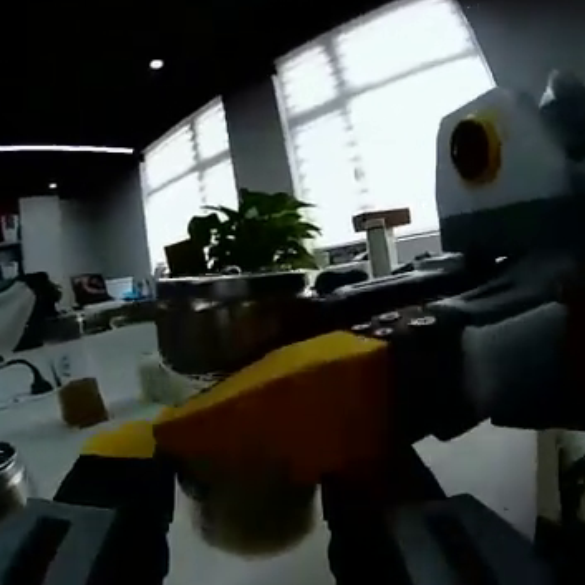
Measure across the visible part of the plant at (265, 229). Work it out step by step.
Actual size ≈ 37.7 cm
Edge pixels: (189, 232), (317, 228)
Size in the image = √((317 - 189)² + (232 - 228)²) = 128 px
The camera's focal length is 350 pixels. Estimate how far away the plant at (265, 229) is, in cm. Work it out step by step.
Depth = focal length × actual size / size in the image = 350 × 37.7 / 128 = 103.1 cm
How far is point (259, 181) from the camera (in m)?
2.977
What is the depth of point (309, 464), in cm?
5.8
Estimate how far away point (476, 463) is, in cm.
15.2
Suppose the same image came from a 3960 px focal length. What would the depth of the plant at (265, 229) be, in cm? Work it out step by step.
Depth = focal length × actual size / size in the image = 3960 × 37.7 / 128 = 1166.3 cm
